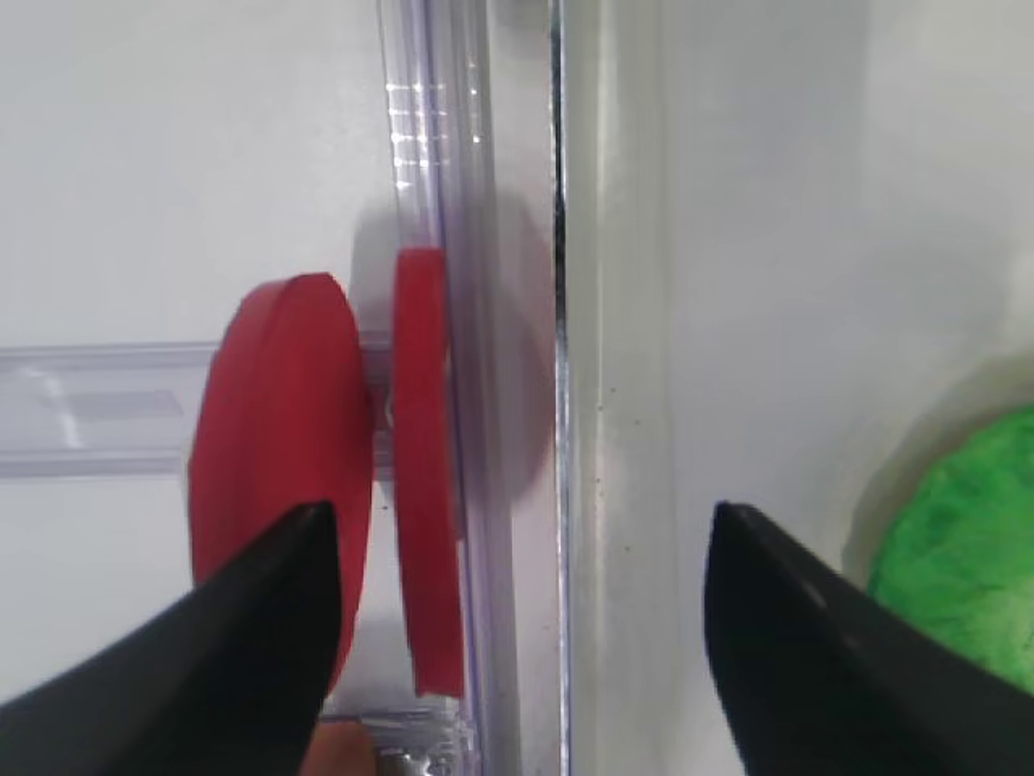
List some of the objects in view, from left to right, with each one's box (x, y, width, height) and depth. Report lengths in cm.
1. red plastic object: [189, 273, 184, 414]; 12.8 cm
2. red plastic object: [393, 249, 71, 448]; 11.5 cm
3. green round object: [869, 407, 165, 285]; 18.5 cm

